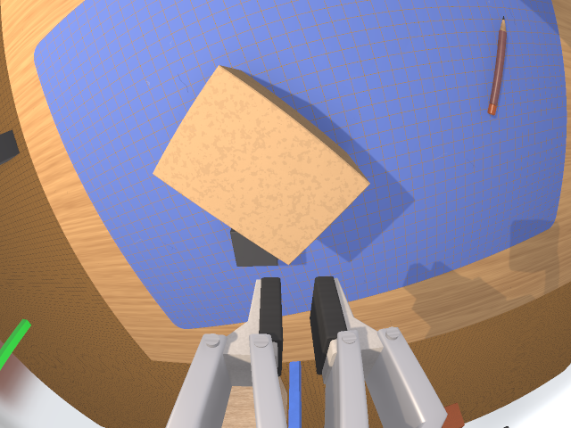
Operator: Which is closer to where the photo was taken from, the spot at (451, 226) or the pen @ (498, 69)? Tell me briefly.
Robot: The pen @ (498, 69) is closer.
Operator: camera to the box @ (259, 166) distance pls
Tell me briefly.
Robot: Looks like 157 millimeters.
Operator: checking depth order, the spot at (240, 152) or the spot at (247, 253) nearer the camera? Tell me briefly.
Robot: The spot at (240, 152) is nearer the lens.
Operator: What's the distance from my viewpoint to the spot at (223, 227)? Tell me briefly.
Robot: Roughly 265 millimeters.
Operator: Assess if the spot at (367, 73) is at a larger distance from the camera than the spot at (416, 192). (yes/no)
Robot: No.
Operator: is the camera less than 300 millimeters away from the spot at (244, 159)
(yes/no)
Robot: Yes.
